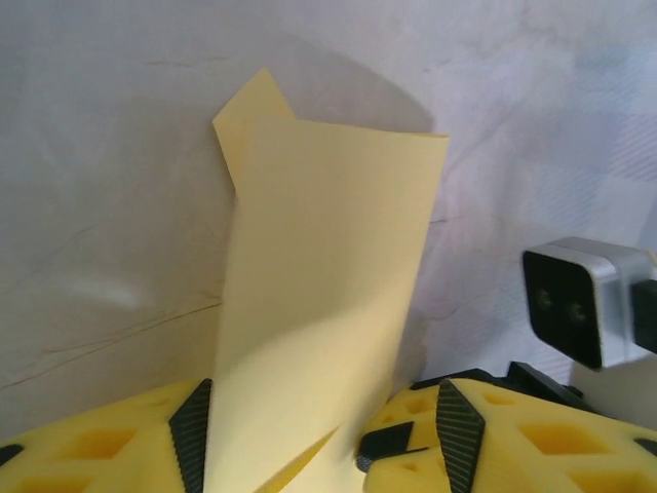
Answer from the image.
The image puts point column 368, row 416 at a depth of 6.3 inches.
Point column 265, row 233 is at a depth of 3.8 inches.
The direct distance between point column 265, row 233 and point column 570, row 59 works out to 7.3 inches.
Point column 368, row 416 lies at a distance from point column 362, row 450 of about 0.5 inches.
